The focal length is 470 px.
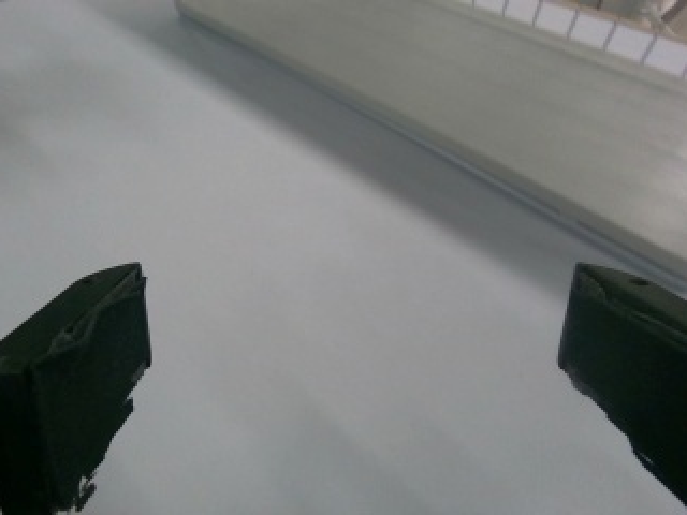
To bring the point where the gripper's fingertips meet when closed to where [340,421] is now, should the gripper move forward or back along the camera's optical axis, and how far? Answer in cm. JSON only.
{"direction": "forward", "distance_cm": 6.4}

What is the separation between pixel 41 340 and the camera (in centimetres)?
6.2

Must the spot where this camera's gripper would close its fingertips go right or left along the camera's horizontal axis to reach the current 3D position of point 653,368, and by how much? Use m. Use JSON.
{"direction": "right", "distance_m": 0.046}

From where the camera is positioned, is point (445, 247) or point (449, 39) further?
point (449, 39)

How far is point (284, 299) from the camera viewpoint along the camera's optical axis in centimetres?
21.0

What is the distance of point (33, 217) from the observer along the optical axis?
237 millimetres

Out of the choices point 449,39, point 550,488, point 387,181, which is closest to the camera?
point 550,488

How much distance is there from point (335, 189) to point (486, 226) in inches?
3.15

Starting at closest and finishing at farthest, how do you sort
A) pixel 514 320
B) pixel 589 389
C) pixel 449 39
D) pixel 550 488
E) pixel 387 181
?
pixel 589 389, pixel 550 488, pixel 514 320, pixel 387 181, pixel 449 39

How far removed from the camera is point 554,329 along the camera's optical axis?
0.205 metres

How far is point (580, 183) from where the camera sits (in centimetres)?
24.0

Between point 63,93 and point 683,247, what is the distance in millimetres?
370

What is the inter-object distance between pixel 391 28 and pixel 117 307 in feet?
1.061

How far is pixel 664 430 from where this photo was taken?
0.073 meters

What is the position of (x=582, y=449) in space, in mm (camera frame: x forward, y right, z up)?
(174, 87, -70)

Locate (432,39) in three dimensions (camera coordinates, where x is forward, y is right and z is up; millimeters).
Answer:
(329, 62, 152)

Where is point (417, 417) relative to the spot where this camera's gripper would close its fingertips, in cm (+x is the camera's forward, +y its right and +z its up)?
(6.7, 2.7, -5.4)

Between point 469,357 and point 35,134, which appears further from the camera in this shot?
point 35,134

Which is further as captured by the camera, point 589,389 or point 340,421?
point 340,421

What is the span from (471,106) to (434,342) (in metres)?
0.153

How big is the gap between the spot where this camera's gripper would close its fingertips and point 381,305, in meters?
0.099

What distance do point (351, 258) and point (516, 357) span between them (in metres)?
0.084

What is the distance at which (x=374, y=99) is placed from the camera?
28.3cm

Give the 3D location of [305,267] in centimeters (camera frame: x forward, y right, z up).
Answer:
(22.2, -1.8, -0.5)

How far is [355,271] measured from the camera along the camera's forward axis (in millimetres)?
221

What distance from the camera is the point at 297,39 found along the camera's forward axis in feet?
1.074

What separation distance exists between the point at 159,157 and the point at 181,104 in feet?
0.177
